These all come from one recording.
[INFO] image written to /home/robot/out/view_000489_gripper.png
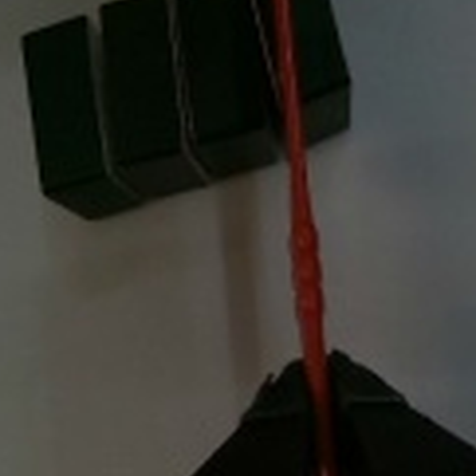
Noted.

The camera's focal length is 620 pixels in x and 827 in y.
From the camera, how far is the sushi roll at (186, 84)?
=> approx. 16.1 centimeters
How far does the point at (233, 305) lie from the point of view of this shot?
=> approx. 19.2 centimeters
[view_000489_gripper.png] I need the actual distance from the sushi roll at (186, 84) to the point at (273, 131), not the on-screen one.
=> approx. 2.4 centimeters
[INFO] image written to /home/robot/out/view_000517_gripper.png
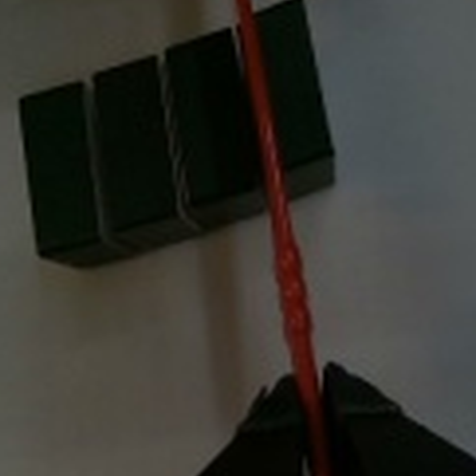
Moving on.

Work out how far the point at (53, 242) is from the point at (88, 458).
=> approx. 6.2 centimeters
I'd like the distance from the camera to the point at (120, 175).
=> approx. 16.8 centimeters
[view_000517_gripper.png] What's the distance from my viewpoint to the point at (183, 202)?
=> approx. 16.7 centimeters
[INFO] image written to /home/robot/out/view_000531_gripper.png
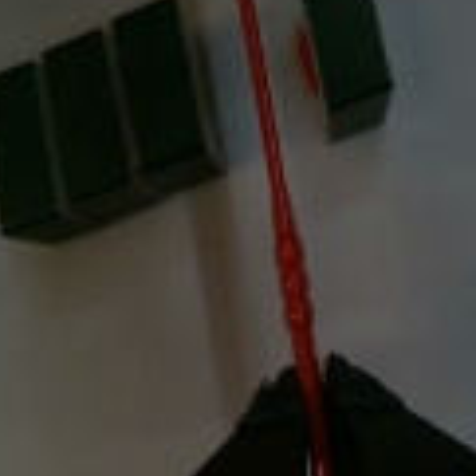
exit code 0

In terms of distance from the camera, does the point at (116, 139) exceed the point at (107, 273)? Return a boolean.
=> false
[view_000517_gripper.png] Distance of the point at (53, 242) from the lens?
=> approx. 16.8 centimeters
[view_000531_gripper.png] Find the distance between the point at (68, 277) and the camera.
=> approx. 21.1 centimeters
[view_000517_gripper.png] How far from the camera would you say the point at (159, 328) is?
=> approx. 20.1 centimeters
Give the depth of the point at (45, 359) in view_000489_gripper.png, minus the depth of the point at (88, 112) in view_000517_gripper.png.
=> 3.0 centimeters
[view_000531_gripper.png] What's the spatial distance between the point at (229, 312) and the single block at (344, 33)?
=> approx. 7.5 centimeters
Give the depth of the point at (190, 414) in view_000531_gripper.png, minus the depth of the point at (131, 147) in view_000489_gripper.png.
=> 4.1 centimeters
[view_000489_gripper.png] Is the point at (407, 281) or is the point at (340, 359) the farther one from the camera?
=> the point at (407, 281)
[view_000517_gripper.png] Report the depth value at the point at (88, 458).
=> approx. 20.0 centimeters
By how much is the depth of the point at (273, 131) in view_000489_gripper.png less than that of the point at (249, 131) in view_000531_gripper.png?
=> 3.8 centimeters
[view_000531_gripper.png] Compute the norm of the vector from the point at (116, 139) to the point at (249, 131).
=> approx. 5.1 centimeters
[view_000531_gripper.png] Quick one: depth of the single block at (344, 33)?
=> approx. 17.3 centimeters
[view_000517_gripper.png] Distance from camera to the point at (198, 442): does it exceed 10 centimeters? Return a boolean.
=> true
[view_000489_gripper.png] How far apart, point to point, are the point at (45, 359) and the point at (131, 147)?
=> approx. 7.0 centimeters
